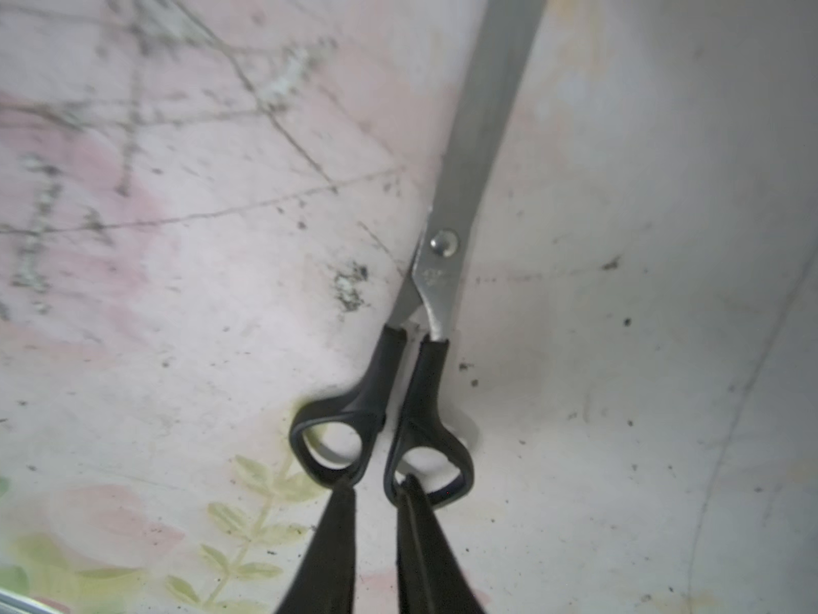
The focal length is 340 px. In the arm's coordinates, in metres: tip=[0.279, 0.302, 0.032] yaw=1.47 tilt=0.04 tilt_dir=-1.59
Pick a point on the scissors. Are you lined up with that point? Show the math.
Scissors: pixel (430, 286)
Going straight down, the gripper lands at: (376, 452)
Offset right in the picture ~ 0.013 m
Offset up in the picture ~ 0.053 m
Picture right, in the arm's axes = (cos(yaw), sin(yaw)) = (cos(1.47), sin(1.47)) = (0.101, 0.995)
Picture up, in the arm's axes = (-sin(yaw), cos(yaw)) = (-0.995, 0.101)
Move = offset right * picture right + offset up * picture up = 0.013 * (0.101, 0.995) + 0.053 * (-0.995, 0.101) = (-0.051, 0.018) m
New position = tip + move = (0.279, 0.302) + (-0.051, 0.018) = (0.228, 0.320) m
Length of the move = sqrt((-0.051)**2 + 0.018**2) = 0.054 m
Lined up (within 0.02 m)? 0.054 >= 0.02, so no
